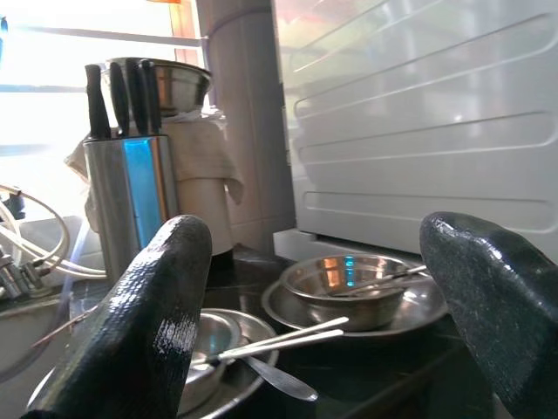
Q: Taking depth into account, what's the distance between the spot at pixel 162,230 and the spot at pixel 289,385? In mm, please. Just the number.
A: 171
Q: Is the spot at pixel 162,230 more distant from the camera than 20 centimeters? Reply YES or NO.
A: NO
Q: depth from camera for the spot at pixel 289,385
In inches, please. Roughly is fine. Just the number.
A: 9
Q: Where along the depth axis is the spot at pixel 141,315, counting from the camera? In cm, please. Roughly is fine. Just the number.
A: 6
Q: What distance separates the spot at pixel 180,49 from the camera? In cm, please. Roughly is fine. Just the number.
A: 78
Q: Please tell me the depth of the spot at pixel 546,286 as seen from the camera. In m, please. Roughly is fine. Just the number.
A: 0.06
